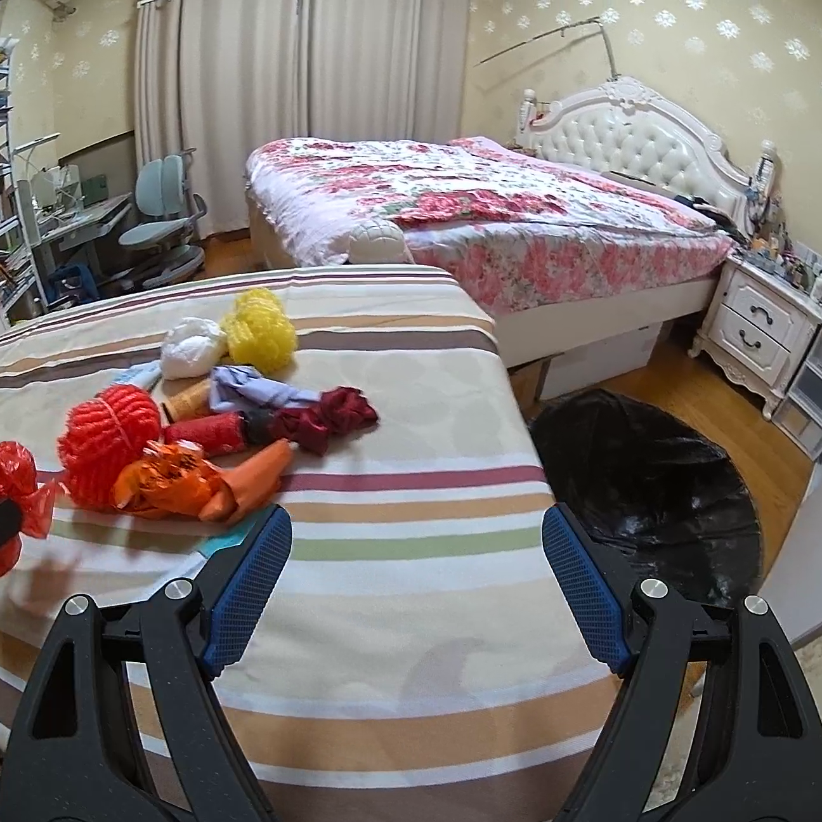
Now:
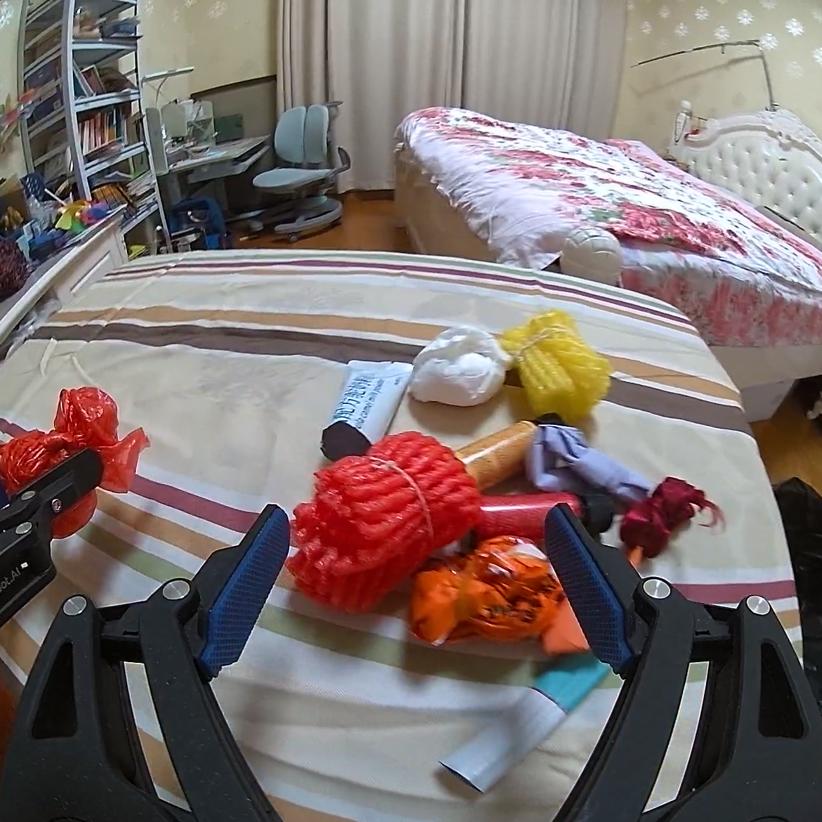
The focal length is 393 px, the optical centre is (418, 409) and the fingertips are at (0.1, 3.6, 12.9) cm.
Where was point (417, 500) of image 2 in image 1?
[111, 419]
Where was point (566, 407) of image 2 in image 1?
[258, 356]
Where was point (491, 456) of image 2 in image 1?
[188, 399]
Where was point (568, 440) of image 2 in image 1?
[236, 374]
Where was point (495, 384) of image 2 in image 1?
[210, 354]
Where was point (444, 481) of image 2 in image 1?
[129, 405]
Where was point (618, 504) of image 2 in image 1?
[278, 413]
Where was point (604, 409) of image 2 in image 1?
[307, 354]
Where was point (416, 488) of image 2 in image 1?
[111, 411]
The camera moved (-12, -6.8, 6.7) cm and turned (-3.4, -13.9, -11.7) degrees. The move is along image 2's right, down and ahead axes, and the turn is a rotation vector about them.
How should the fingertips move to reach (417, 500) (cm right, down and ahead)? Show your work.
Same point in image 1: (111, 419)
Lens distortion: too large to triangulate
Depth by eye ≈ 13.5 cm
Right of the camera = (x - centre x) · depth / focal length = (417 - 418) · 13.5 / 393 = 0.0 cm
Down from the camera = (y - centre y) · depth / focal length = (500 - 409) · 13.5 / 393 = 3.1 cm
Offset = (right, down, depth) - fingertips = (0.0, 3.1, 13.5) - (0.1, 3.6, 12.9) = (-0.1, -0.5, 0.6) cm
If I closed now, would that point be between the fingertips? maybe
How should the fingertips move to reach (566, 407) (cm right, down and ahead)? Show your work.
Same point in image 1: (258, 356)
Lens distortion: too large to triangulate
Depth by eye ≈ 20.8 cm
Right of the camera ≈ 8.3 cm
Down from the camera ≈ -0.1 cm
Offset = (right, down, depth) - fingertips = (8.3, -0.1, 20.8) - (0.1, 3.6, 12.9) = (8.2, -3.7, 7.9) cm
If I closed now, would that point be between the fingertips? no
